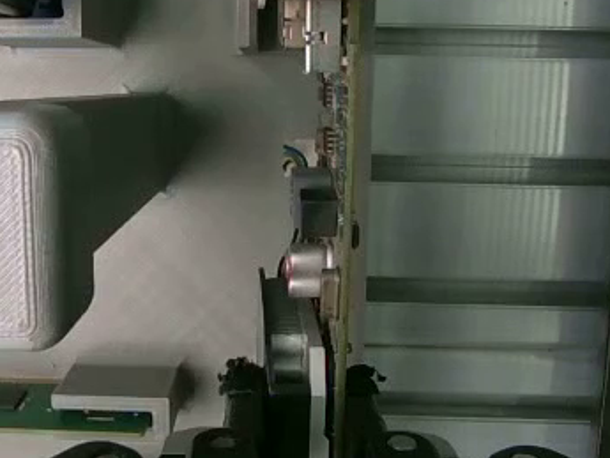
Question: Measure how far the gpu located at 326,276 and pixel 407,246 are from each other. Report lengths in millimetres. Return JSON.
Answer: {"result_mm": 89}

Question: Find the distance between pixel 389,20 and the camera. Report lengths in millimetres. Return JSON.
Answer: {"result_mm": 212}

Question: Let me know the depth of the gpu located at 326,276. Report lengths in millimetres. Return JSON.
Answer: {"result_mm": 143}

Question: Which of pixel 27,264 and pixel 407,246 is at the greater distance from the camera? Return JSON.
Answer: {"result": "pixel 407,246"}

Question: quick q: pixel 170,55 under 130 mm from the cam? Return JSON.
Answer: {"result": false}

Question: Next, the distance between pixel 389,20 and pixel 27,264. Report lengths in millimetres. Return JSON.
Answer: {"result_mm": 163}

